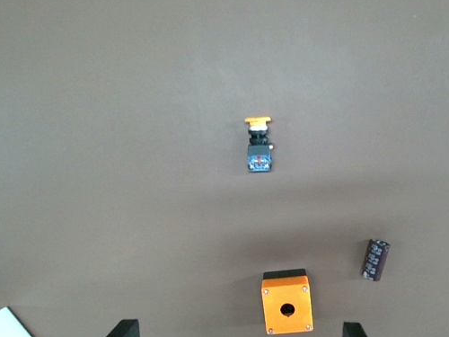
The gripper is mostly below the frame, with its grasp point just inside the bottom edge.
Could you tell me how far to the left or right the tiny black component seen at x=377, y=250 is from the fingers in inches?
=> 7.4 right
How much further along its pointing direction must the tool tip go to reach the level of the tiny black component seen at x=377, y=250 in inches? Leave out the unit.
=> 14.8
